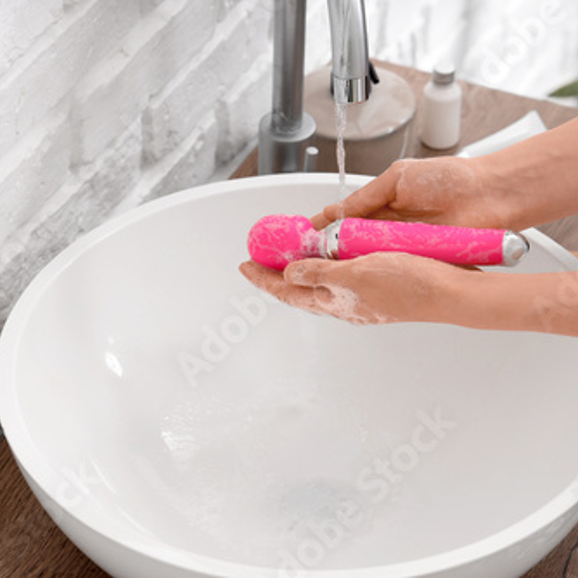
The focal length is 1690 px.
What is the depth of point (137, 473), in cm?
121.9
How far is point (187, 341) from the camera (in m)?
1.307
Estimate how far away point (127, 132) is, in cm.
136.4
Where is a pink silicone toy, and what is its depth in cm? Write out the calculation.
Location: (376, 239)
Endpoints: (248, 239), (528, 246)
Apparent size = √((528 - 248)² + (246 - 239)²) = 280 px
Real size ≈ 19.7 cm
Distance from the camera = focal length × real size / apparent size = 1690 × 19.7 / 280 = 118.9 cm
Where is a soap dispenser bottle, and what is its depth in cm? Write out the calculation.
Location: (442, 108)
Endpoints: (438, 147), (445, 61)
Apparent size = √((445 - 438)² + (147 - 61)²) = 86 px
Real size ≈ 7.9 cm
Distance from the camera = focal length × real size / apparent size = 1690 × 7.9 / 86 = 155.2 cm
